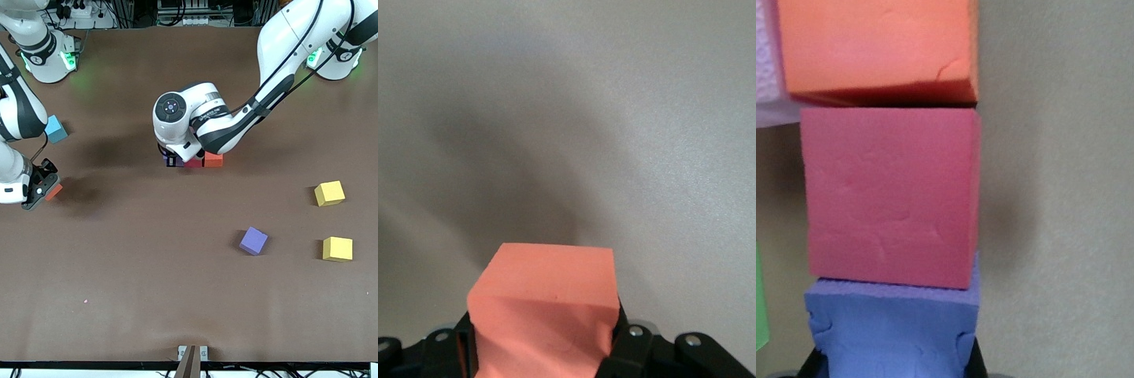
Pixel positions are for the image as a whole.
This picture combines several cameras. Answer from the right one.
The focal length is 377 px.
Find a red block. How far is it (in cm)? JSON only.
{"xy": [890, 208], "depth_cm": 12.3}
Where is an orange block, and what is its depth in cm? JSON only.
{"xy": [876, 42], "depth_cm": 11.5}
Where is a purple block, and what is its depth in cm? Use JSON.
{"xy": [890, 365], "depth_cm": 13.1}
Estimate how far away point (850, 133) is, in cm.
12.0
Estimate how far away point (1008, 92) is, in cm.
16.6
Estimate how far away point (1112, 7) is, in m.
0.152
